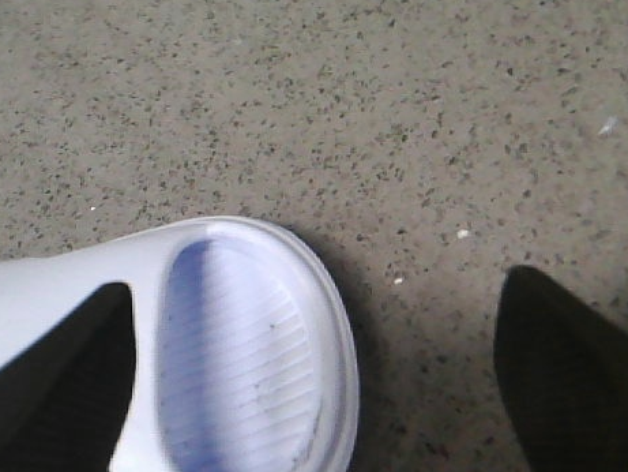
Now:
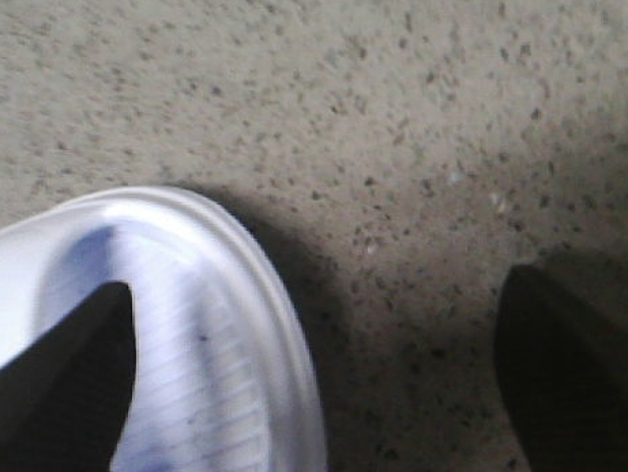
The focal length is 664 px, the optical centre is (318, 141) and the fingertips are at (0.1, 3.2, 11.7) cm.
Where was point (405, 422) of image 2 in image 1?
[413, 407]
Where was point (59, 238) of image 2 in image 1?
[175, 243]
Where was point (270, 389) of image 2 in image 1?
[322, 360]
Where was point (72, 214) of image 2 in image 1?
[184, 228]
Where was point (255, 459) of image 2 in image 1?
[306, 407]
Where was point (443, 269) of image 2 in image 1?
[450, 298]
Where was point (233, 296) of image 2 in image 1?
[300, 296]
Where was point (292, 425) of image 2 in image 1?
[338, 383]
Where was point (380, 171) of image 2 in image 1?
[410, 224]
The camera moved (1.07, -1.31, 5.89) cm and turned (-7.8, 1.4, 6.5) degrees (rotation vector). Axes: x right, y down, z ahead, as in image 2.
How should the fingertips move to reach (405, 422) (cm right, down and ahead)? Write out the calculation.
Same point in image 1: (413, 407)
Lens distortion: small
Without the rotation = (413, 407) rotated by (7.8, -1.4, -6.5) degrees = (416, 296)
Shift in y = 296 - 422 = -126 px
Pixels from centre = 296 - 141 = 155 px
Depth = (focal length · move down - pixels from centre · move ahead) / shift = (664 · (-1.31) - 155 · 5.89) / (-126) = (-869.84 - 912.95) / (-126) = -1782.79 / (-126) = 14.1 cm
Right of the camera = (x - centre x) · depth / focal length = (405 - 318) · 14.1 / 664 = 1.8 cm
Down from the camera = (y - centre y) · depth / focal length = (422 - 141) · 14.1 / 664 = 6.0 cm
Offset = (right, down, depth) - fingertips = (1.8, 6.0, 14.1) - (0.1, 3.2, 11.7) = (1.7, 2.8, 2.4) cm
Is that point where the fingertips would close? no
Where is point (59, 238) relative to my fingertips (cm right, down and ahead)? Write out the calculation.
Same point in image 1: (175, 243)
Lens distortion: small
Without the rotation = (175, 243) rotated by (7.8, -1.4, -6.5) degrees = (167, 169)
Shift in x = 167 - 59 = 108 px
Pixels from centre = 167 - 318 = -151 px
Depth = (focal length · move right - pixels from centre · move ahead) / shift = (664 · 1.07 - (-151) · 5.89) / 108 = (710.48 - (-889.39)) / 108 = 1599.87 / 108 = 14.8 cm
Right of the camera = (x - centre x) · depth / focal length = (59 - 318) · 14.8 / 664 = -5.8 cm
Down from the camera = (y - centre y) · depth / focal length = (238 - 141) · 14.8 / 664 = 2.2 cm
Offset = (right, down, depth) - fingertips = (-5.8, 2.2, 14.8) - (0.1, 3.2, 11.7) = (-5.9, -1.0, 3.1) cm
Is that point where the fingertips would close? no
